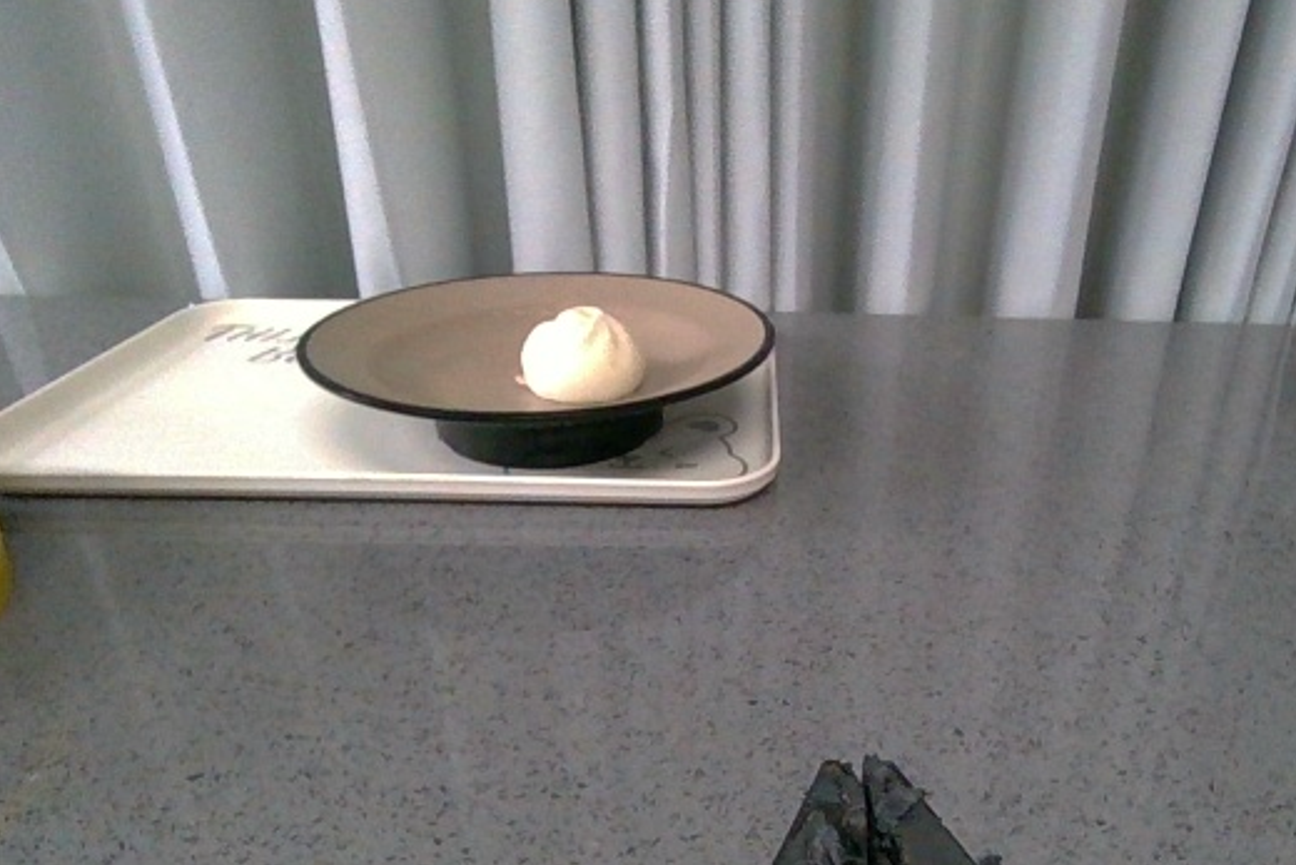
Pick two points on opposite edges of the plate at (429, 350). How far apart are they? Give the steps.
Real size ~ 19.4 cm
Opposite edges: (305, 370), (751, 370)
Size in the image = 751 - 305 = 446 px
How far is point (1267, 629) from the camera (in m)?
0.362
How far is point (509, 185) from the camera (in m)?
0.678
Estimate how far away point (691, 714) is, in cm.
31.2
